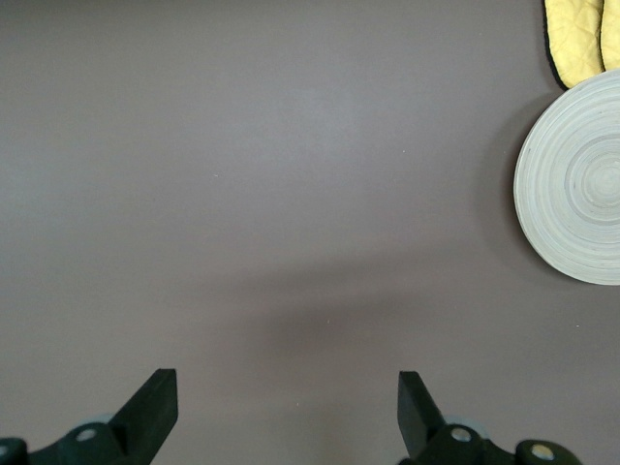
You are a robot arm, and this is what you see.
- Is point (17, 91) more distant from the camera than 300 millimeters? Reply YES or NO.
- YES
- Looking at this photo, what's the depth of point (125, 125)? No need to be exact.
- about 546 millimeters
- How far is point (573, 381) away from point (125, 125)? No need to be exact.
- about 791 millimeters
- Depth estimate for point (245, 123), please. No need to be exact.
- about 541 millimeters
